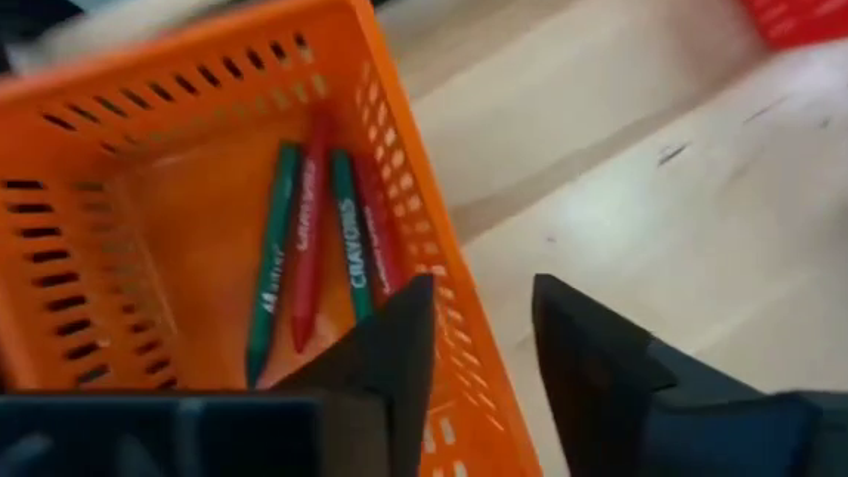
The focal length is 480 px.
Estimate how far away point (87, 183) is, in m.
0.16
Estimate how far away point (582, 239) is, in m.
0.19
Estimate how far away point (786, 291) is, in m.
0.20
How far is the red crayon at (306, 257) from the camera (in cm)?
17.4
